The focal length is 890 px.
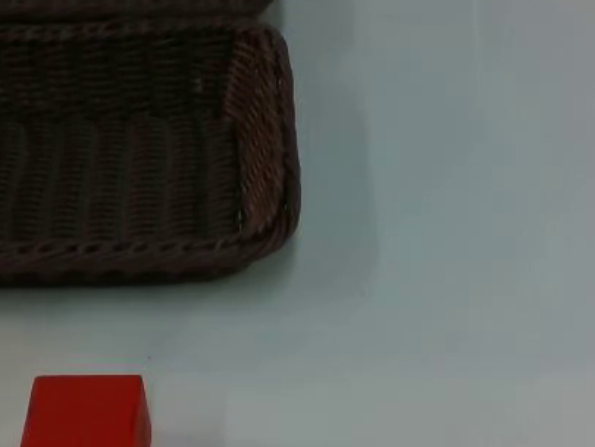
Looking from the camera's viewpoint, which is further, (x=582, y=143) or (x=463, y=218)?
(x=582, y=143)

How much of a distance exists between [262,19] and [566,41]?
0.695ft

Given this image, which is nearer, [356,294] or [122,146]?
[356,294]

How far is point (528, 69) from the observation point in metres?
0.624

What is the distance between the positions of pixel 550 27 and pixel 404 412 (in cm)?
33.9

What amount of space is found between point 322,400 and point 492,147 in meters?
0.215

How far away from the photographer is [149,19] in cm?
55.2

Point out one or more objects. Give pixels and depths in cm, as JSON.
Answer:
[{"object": "red cube", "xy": [85, 444], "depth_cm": 37.1}]

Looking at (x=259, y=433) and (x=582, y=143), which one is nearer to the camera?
(x=259, y=433)

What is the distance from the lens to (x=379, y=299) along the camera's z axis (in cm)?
48.7

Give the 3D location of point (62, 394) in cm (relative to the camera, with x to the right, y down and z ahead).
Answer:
(-10.4, 7.6, 38.8)

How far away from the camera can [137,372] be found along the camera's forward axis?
1.484 ft

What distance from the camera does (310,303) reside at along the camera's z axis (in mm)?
485

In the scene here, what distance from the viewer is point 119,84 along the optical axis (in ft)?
1.842

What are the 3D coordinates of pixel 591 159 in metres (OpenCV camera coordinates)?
(0.177, -0.038, 0.564)

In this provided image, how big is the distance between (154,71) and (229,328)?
0.595ft

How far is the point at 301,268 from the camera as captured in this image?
0.502 metres

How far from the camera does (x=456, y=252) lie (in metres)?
0.511
